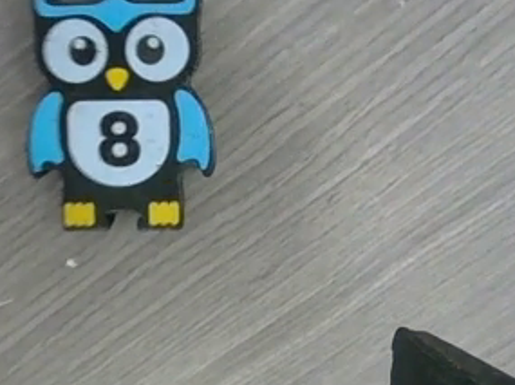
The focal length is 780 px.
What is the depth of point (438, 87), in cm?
23.4
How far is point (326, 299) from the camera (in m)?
0.250
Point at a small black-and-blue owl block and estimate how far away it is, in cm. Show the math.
Pixel: (123, 120)
Opposite edges: (37, 108), (205, 108)
Span in the image = 205 − 37 = 168 px
True span ≈ 4.7 cm
Distance = focal length × true span ÷ span in the image = 780 × 4.7 ÷ 168 = 21.8 cm
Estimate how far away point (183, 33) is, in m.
0.215
